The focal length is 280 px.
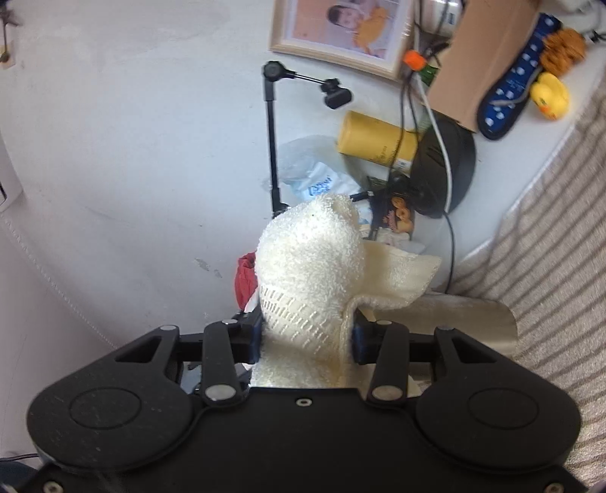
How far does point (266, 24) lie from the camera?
1.257ft

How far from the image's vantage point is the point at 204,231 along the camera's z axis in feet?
2.73

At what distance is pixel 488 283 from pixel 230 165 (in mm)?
583

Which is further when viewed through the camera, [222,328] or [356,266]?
[356,266]

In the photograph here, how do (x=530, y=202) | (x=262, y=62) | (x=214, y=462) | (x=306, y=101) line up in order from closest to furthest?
1. (x=214, y=462)
2. (x=530, y=202)
3. (x=262, y=62)
4. (x=306, y=101)

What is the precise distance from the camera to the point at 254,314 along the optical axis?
0.369 ft

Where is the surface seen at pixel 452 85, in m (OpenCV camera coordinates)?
(0.183, -0.196, 0.273)

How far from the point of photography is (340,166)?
0.45 metres

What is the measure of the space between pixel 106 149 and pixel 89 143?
2.79 inches

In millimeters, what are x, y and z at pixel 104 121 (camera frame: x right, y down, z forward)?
(-513, -316, 541)

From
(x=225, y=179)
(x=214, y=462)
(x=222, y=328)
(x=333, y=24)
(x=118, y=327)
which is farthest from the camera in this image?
(x=118, y=327)

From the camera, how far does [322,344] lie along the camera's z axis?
0.344 ft

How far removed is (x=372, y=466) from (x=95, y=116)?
0.83 metres

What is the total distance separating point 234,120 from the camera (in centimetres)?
54.6

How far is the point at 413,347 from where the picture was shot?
8.4 cm

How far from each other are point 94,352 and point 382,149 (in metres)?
2.90

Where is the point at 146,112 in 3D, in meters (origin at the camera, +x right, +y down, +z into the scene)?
(-0.366, -0.307, 0.530)

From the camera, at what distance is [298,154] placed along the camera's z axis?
0.44m

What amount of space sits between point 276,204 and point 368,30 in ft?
1.07

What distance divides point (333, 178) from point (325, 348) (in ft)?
1.19

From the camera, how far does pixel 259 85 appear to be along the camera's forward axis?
0.48 meters

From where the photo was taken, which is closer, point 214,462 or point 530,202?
point 214,462
